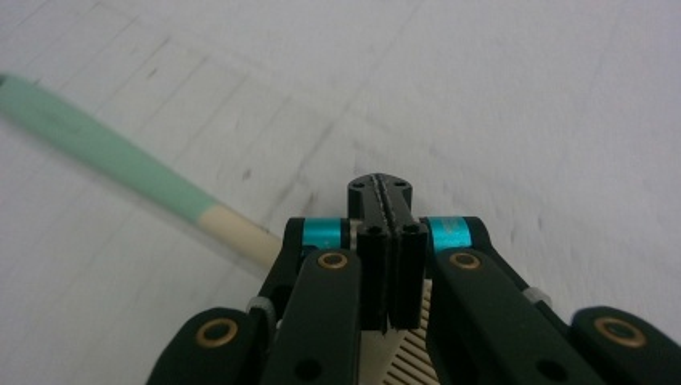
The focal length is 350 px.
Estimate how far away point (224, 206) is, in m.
0.115
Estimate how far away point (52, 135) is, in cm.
12.5
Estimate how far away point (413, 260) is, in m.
0.077
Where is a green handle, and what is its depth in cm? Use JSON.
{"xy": [97, 151], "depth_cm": 12.2}
